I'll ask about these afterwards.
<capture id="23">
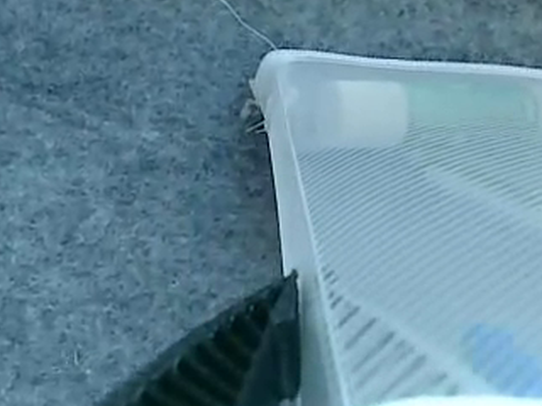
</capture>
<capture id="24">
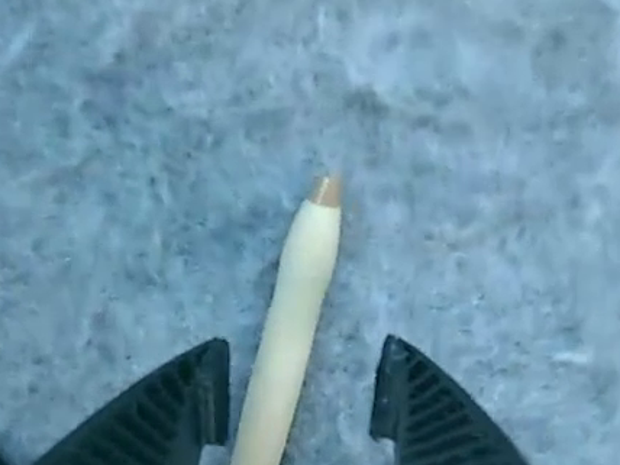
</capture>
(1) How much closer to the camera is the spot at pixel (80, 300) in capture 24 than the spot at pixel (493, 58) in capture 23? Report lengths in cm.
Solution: 12.4
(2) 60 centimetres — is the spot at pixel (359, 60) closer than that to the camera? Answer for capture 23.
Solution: yes
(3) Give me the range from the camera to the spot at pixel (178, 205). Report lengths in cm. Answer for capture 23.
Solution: 25.7
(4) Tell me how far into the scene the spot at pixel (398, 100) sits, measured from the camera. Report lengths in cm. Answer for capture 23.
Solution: 25.5
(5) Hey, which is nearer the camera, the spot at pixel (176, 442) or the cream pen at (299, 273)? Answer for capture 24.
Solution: spot at pixel (176, 442)
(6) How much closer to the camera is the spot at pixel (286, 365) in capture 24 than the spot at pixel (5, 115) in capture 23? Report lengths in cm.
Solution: 12.6
